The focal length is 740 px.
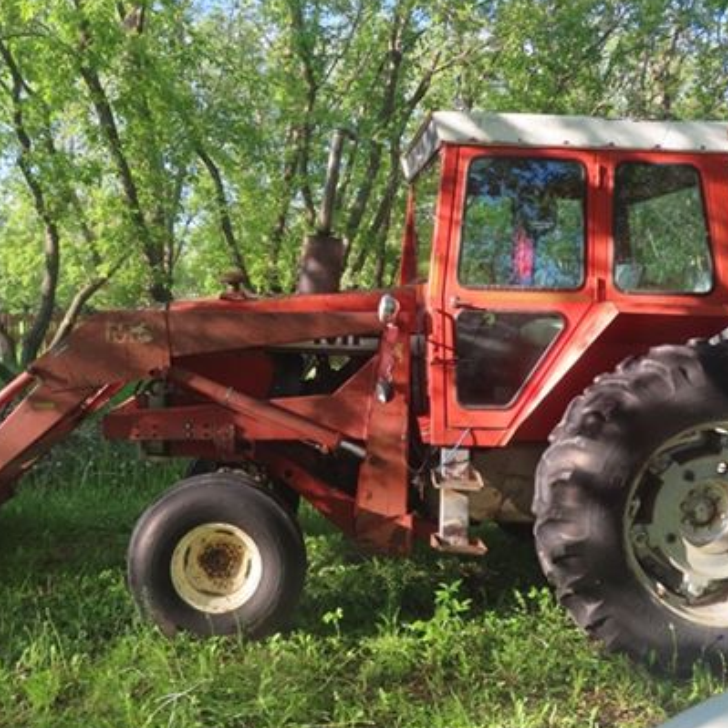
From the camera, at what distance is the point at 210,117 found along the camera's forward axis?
7.01 metres

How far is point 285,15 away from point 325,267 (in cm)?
448

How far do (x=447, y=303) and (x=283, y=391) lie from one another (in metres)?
1.04

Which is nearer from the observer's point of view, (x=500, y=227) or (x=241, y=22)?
(x=500, y=227)

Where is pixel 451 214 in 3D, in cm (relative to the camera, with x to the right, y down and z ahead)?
(39, -66, 327)

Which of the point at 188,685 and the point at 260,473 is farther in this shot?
the point at 260,473

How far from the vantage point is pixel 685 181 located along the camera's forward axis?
11.1ft

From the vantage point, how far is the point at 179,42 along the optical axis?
6.59 meters

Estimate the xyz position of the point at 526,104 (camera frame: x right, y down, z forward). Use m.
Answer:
(1.64, -2.63, 7.48)

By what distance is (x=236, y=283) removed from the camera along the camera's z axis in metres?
3.86

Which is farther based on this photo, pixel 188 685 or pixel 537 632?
pixel 537 632

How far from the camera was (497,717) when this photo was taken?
274cm

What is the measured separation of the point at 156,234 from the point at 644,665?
5.72 m

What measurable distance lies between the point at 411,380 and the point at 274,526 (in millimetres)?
941

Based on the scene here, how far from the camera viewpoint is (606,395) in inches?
117

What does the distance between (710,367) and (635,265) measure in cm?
59

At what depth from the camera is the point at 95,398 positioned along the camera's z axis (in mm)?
3492

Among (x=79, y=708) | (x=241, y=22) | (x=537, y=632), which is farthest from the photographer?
(x=241, y=22)

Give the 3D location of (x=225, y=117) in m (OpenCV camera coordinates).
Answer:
(-1.35, -2.41, 7.10)

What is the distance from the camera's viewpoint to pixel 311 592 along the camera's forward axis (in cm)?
364

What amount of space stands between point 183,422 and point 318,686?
134 centimetres

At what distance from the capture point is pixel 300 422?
3506 millimetres

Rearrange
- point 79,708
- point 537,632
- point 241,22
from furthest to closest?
point 241,22, point 537,632, point 79,708
